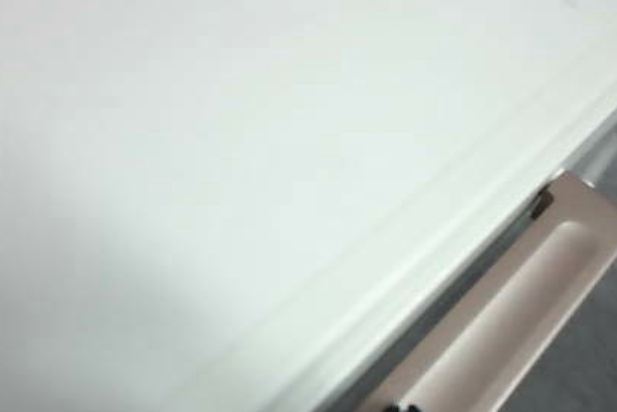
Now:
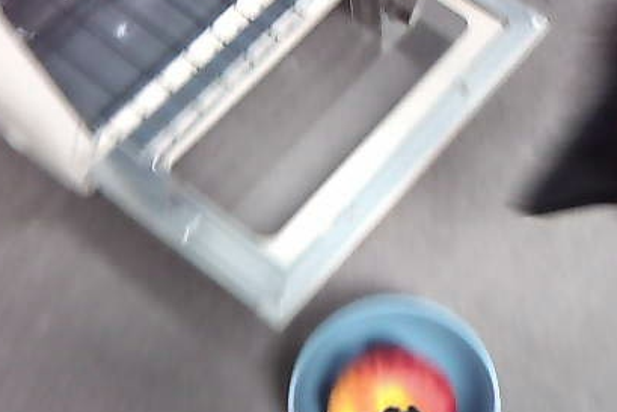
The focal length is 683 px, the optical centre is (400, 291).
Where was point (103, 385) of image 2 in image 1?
out of view
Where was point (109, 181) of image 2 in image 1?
out of view
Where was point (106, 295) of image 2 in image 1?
out of view
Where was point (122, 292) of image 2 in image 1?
out of view
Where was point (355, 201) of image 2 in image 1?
out of view
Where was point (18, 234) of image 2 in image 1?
out of view
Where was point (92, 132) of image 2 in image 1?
out of view
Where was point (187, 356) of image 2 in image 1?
out of view
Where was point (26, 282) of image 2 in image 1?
out of view
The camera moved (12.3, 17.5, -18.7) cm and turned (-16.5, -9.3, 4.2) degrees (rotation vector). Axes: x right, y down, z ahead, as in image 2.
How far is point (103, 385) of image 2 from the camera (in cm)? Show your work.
Match in image 1: out of view, so can't triangulate
Depth ≈ 44.0 cm
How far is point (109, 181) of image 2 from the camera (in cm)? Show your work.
Match in image 1: out of view, so can't triangulate
Depth ≈ 44.2 cm
